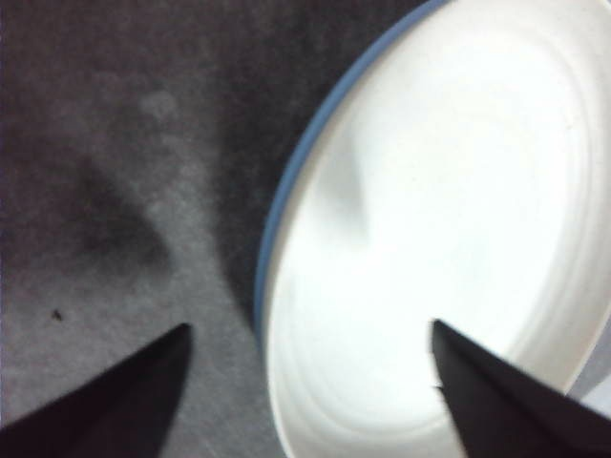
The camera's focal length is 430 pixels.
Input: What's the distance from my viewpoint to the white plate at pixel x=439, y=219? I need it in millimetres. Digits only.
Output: 175
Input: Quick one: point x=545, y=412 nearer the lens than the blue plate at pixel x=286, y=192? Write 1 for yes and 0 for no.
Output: 1
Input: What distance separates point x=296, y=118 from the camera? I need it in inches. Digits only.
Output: 5.6
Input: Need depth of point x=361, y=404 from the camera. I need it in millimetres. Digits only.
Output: 187
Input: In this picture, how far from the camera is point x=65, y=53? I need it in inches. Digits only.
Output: 4.4
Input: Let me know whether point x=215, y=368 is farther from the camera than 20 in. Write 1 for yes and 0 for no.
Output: 0
